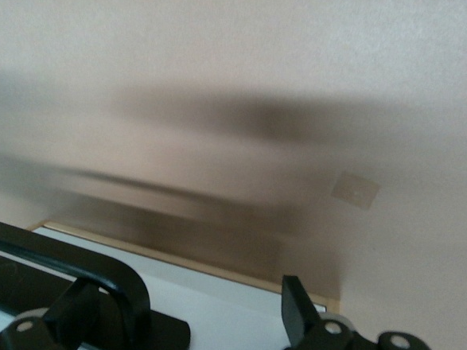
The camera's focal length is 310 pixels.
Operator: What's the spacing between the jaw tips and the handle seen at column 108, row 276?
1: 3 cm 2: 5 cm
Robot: 2
